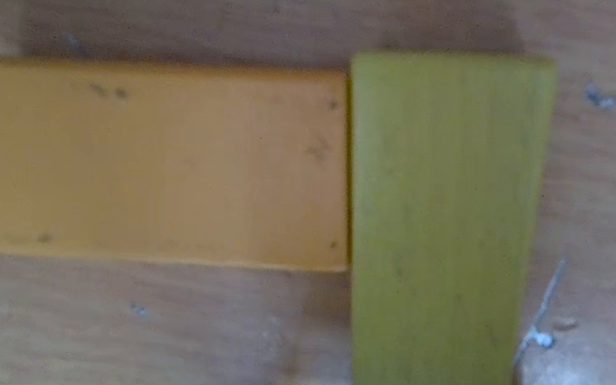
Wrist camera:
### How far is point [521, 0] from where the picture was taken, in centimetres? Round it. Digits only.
6

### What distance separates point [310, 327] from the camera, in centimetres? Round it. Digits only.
8

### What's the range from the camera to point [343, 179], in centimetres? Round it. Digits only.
6

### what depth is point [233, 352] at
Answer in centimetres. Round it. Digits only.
9

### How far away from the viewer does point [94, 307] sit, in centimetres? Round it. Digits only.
9

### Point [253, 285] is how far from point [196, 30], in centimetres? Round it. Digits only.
4

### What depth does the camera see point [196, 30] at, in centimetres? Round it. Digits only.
7

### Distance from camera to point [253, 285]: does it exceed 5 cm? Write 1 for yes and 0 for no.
1

